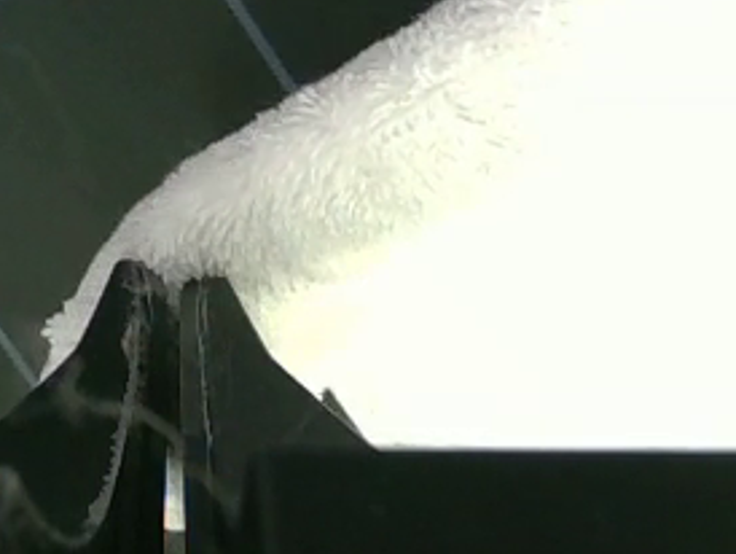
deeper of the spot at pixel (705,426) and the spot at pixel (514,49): The spot at pixel (705,426).
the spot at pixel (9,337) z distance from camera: 0.273 m.
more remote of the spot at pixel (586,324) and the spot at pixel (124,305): The spot at pixel (586,324).
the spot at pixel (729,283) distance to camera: 0.211 m.
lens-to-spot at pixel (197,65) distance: 0.239 m.
